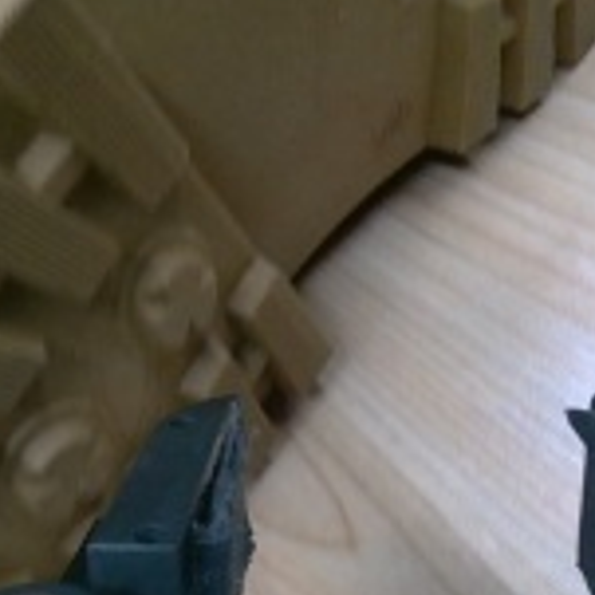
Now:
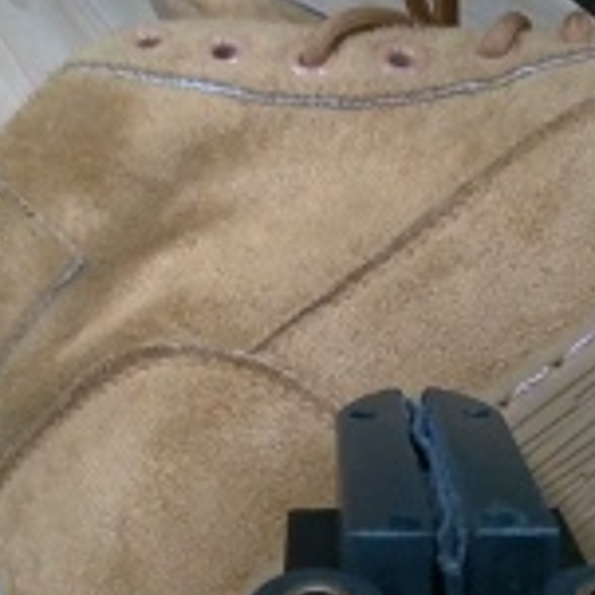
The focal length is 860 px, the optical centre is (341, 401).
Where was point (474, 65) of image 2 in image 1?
out of view
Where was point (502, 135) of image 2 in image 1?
out of view
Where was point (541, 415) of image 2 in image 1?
out of view
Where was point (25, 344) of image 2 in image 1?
out of view
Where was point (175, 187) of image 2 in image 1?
out of view
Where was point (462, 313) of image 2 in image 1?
out of view
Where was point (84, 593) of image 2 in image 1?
out of view
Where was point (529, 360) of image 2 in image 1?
out of view
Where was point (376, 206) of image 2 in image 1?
out of view
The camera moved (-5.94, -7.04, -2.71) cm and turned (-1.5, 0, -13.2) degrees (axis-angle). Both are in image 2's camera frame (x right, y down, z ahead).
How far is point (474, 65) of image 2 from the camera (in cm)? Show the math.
Same point in image 1: out of view, so can't triangulate
Depth by eye ≈ 15.2 cm
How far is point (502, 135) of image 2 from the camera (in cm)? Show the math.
Same point in image 1: out of view, so can't triangulate
Depth by eye ≈ 13.6 cm
